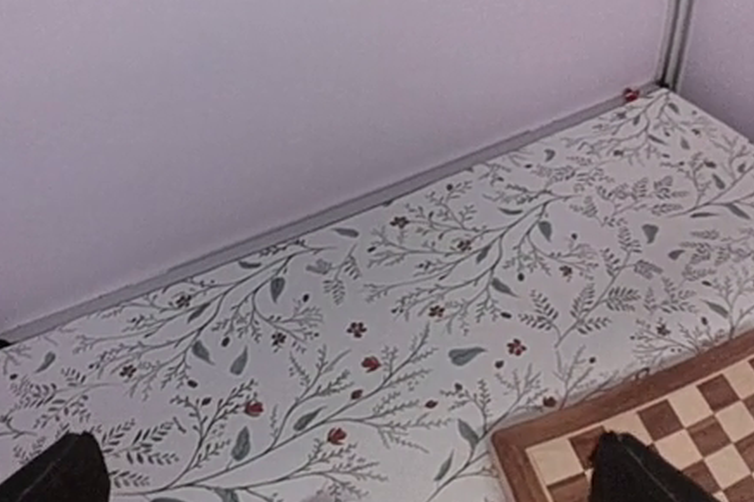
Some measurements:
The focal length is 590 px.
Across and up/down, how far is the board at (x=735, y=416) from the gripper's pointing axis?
Move the gripper 30.6 cm right and 24.1 cm down.
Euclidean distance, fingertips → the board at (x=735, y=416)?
Distance is 43.4 cm.
